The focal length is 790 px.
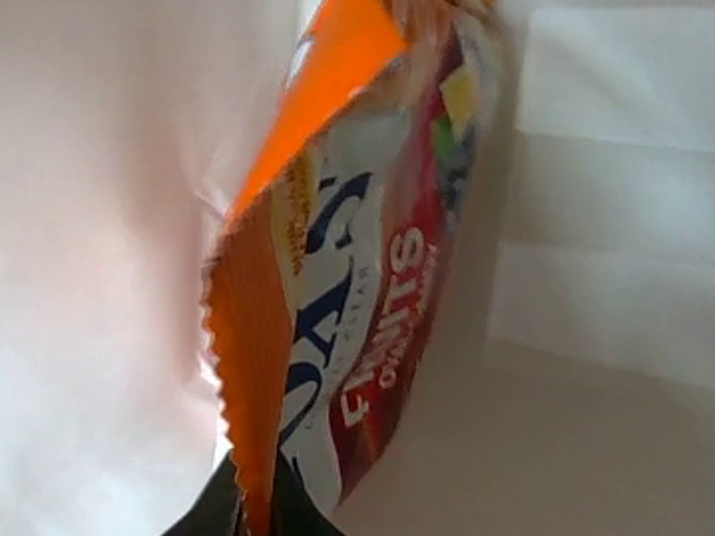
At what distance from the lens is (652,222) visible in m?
0.246

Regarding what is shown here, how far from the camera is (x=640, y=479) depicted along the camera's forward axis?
228mm

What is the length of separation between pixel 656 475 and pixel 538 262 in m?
0.073

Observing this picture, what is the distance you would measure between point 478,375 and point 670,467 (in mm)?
61

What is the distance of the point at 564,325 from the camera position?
25.1 centimetres

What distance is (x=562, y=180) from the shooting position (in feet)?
0.844

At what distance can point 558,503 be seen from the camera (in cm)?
23.1

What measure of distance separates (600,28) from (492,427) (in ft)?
0.418

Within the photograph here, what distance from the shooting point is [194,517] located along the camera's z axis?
10.4 centimetres

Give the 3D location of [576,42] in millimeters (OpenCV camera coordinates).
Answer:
(67, -69, 262)

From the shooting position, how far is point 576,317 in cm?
25.0

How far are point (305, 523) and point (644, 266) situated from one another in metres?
0.174

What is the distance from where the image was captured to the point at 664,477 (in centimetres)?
22.7

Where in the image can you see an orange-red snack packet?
[353, 269]

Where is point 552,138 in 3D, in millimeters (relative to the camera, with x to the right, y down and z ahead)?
(60, -40, 260)
